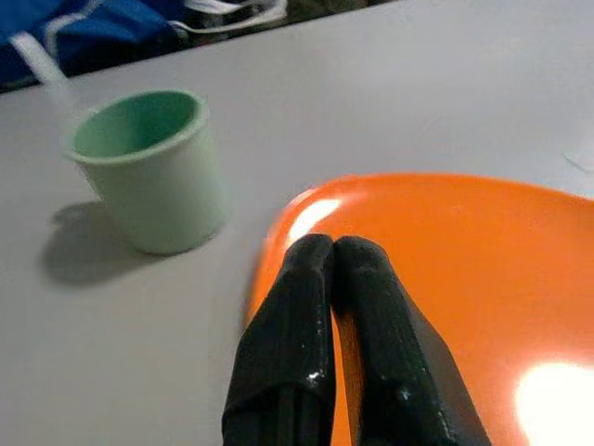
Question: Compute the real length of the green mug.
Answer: 0.105 meters, roughly.

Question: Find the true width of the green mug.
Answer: It's about 0.072 meters across.

